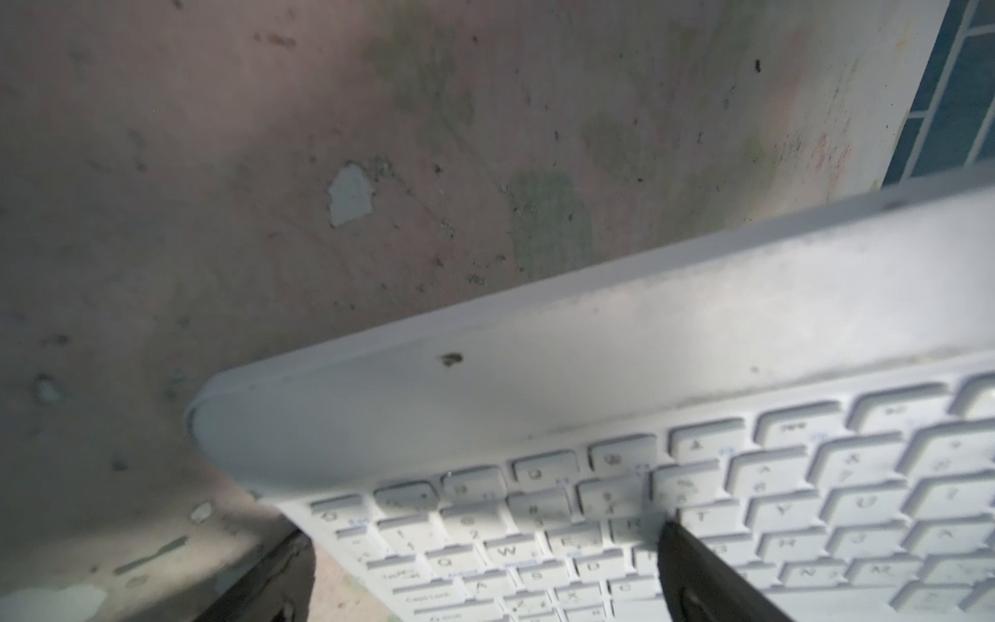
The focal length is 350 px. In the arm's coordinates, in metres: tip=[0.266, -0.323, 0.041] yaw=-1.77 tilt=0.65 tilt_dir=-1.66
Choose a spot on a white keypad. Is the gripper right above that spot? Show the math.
White keypad: at (710, 441)
Going straight down, the gripper lands at: (487, 527)
Offset right in the picture ≈ 0.029 m
Offset up in the picture ≈ 0.037 m
Picture right, in the arm's axes = (cos(yaw), sin(yaw)) = (cos(-1.77), sin(-1.77)) = (-0.198, -0.980)
Picture up, in the arm's axes = (-sin(yaw), cos(yaw)) = (0.980, -0.198)
Move = offset right * picture right + offset up * picture up = 0.029 * (-0.198, -0.980) + 0.037 * (0.980, -0.198) = (0.031, -0.036) m
Goal = tip + move = (0.266, -0.323) + (0.031, -0.036) = (0.297, -0.359) m
Distance to move = sqrt(0.031^2 + (-0.036)^2) = 0.048 m
Lined up (within 0.02 m)? 0.048 >= 0.02, so no
